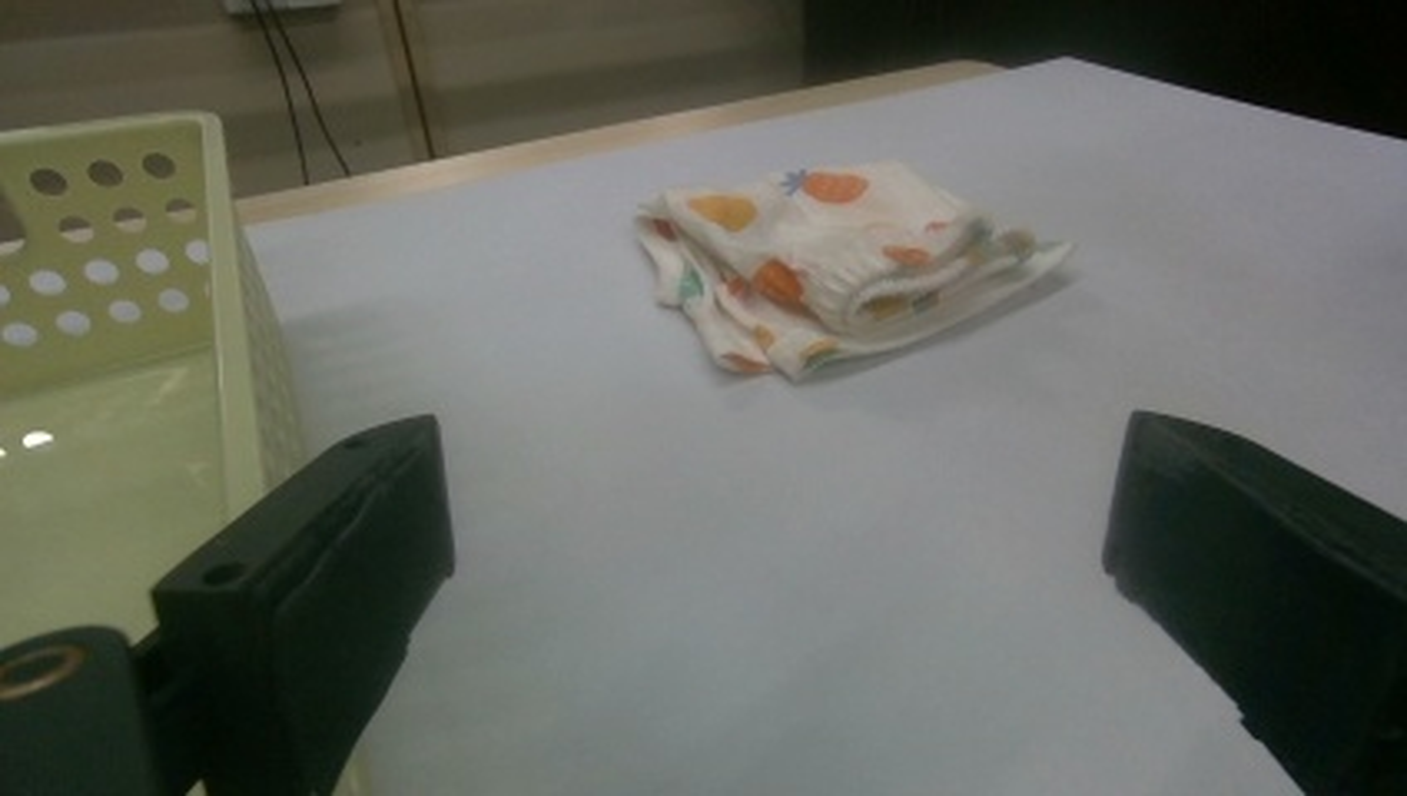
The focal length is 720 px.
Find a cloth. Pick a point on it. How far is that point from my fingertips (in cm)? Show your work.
Where the fingertips would meet: pixel (765, 446), depth ≈ 11.4 cm
Cloth: pixel (824, 263), depth ≈ 26.8 cm
Ahead = object depth - fingertip depth = 26.8 - 11.4 = 15.4 cm
Right of the fingertips ≈ 3.5 cm
Down from the fingertips ≈ -5.8 cm
Distance = sqrt(ahead^2 + right^2 + down^2) = sqrt(15.4^2 + 3.5^2 + (-5.8)^2) = 16.8 cm
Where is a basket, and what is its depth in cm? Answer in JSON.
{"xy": [147, 412], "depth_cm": 24.4}
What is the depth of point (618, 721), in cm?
16.2
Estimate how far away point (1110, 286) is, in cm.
31.3
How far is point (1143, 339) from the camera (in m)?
0.282
